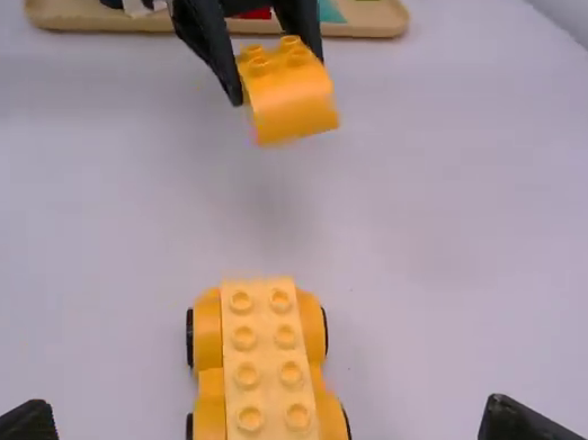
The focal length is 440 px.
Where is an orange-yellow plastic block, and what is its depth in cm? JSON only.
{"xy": [286, 80], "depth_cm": 16.9}
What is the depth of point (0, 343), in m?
0.20
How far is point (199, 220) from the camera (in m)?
0.27
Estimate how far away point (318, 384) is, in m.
0.17
